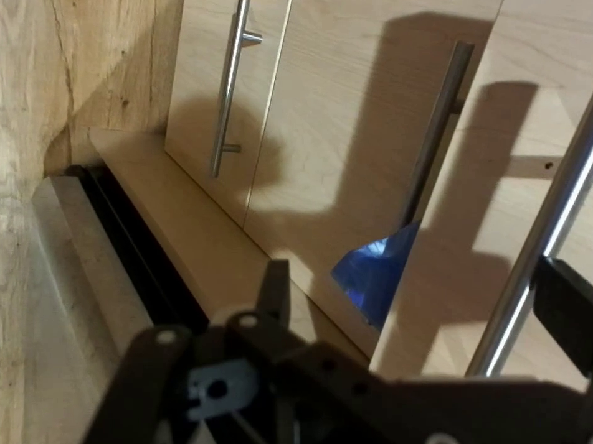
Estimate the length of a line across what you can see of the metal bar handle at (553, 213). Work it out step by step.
Physical size ≈ 1.1 cm
Edge pixels: (541, 208), (572, 222)
Apparent size = sqrt((572 - 541)^2 + (222 - 208)^2) = 34 px
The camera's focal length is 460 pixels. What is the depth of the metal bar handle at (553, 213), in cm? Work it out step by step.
Depth = focal length * physical size / apparent size = 460 * 1.1 / 34 = 14.9 cm
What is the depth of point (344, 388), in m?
0.085
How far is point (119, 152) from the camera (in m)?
0.686
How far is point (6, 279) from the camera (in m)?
0.776
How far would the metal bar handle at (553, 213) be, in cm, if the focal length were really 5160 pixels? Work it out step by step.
Depth = focal length * physical size / apparent size = 5160 * 1.1 / 34 = 166.9 cm
